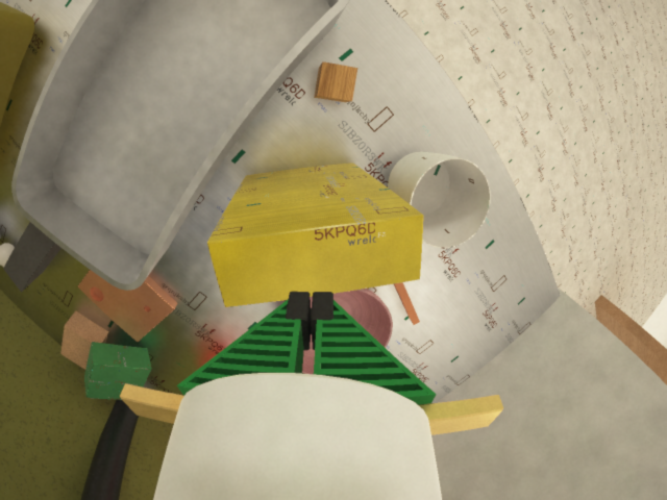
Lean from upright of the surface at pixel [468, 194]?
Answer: 4°.
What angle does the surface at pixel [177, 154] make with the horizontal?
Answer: 0°.
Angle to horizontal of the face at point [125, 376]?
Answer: 29°.
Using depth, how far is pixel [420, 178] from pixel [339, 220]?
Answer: 6 inches.
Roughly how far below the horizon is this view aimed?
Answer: 64°.
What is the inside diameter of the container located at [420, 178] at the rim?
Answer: 4 inches.
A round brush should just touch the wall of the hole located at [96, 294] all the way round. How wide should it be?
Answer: 1 inch.
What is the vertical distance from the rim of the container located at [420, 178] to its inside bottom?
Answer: 3 inches.
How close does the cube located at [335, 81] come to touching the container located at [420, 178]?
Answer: 4 inches.
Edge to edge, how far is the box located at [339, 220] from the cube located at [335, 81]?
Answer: 3 inches.
